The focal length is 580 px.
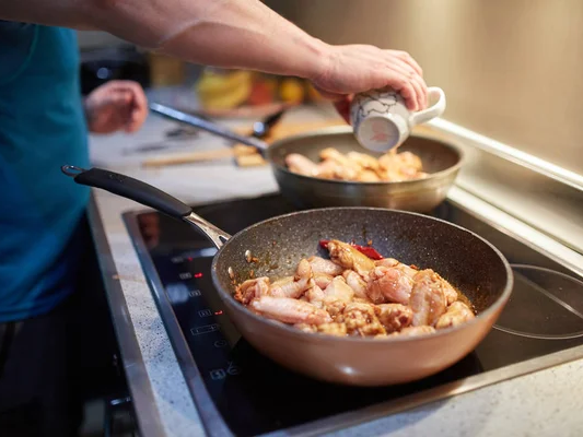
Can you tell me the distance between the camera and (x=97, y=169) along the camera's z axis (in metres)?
0.87

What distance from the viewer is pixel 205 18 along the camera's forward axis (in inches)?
31.0

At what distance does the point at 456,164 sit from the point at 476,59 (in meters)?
0.26

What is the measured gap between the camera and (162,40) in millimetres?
794

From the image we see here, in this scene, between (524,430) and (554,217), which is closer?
(524,430)

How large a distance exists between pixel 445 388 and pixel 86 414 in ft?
3.90

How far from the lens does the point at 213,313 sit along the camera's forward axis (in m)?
0.82

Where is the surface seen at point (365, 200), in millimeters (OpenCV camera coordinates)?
(128, -31, 995)

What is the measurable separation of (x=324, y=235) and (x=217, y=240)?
0.62ft

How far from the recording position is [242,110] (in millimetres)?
1961

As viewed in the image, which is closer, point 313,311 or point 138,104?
point 313,311

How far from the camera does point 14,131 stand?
1100 mm

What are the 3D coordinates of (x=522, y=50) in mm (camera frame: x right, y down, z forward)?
(424, -308, 1053)

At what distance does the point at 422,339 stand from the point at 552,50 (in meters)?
0.67

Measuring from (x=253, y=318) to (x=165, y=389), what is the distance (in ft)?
0.49

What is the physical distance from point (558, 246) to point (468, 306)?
0.34 metres

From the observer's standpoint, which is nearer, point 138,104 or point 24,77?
point 24,77

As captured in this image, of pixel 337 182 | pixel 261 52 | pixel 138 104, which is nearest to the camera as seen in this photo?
pixel 261 52

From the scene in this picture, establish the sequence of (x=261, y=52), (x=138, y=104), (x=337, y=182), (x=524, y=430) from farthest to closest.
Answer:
(x=138, y=104) → (x=337, y=182) → (x=261, y=52) → (x=524, y=430)

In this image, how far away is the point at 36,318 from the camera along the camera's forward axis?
3.91 feet

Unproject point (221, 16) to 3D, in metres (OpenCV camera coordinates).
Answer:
(-0.10, -0.28, 0.80)

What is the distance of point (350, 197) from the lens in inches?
39.4

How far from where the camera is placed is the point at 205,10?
78 centimetres
